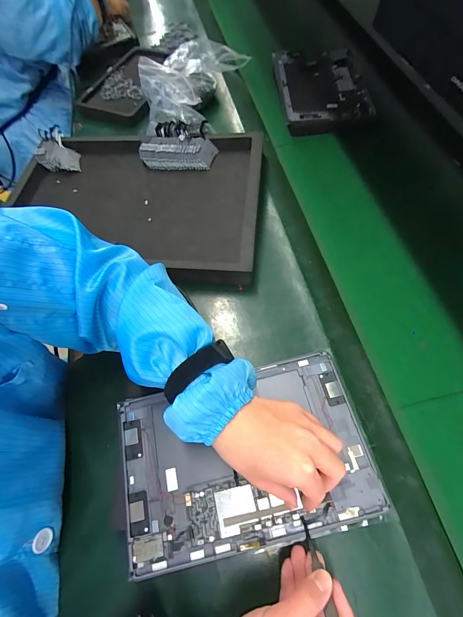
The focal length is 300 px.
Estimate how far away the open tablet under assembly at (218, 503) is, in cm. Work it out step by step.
Edges: (123, 493), (362, 433)
Physical size ≈ 26.4 cm
Size in pixels = √((362 − 123)² + (493 − 433)²) = 246 px
Distance from the camera = focal length × physical size / size in pixels = 300 × 26.4 / 246 = 32.2 cm
